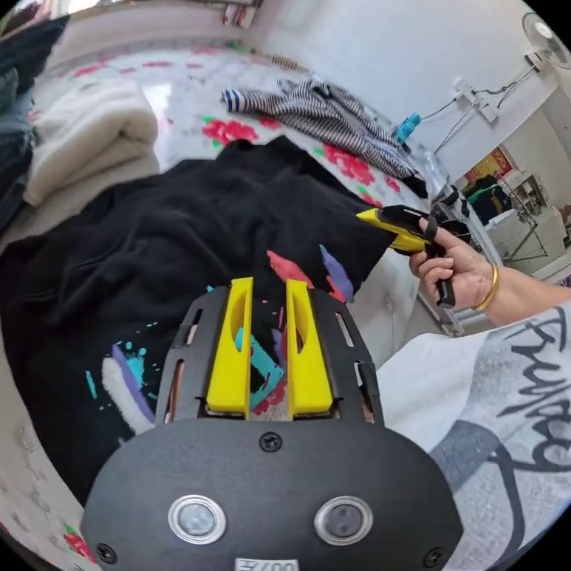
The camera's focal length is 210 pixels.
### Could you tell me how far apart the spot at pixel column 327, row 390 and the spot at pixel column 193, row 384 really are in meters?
Around 0.047 metres.

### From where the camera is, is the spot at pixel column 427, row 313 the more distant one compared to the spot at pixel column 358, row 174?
Yes.

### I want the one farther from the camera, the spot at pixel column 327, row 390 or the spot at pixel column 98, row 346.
The spot at pixel column 98, row 346.

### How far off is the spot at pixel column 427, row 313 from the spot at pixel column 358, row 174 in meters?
Around 2.027 metres.

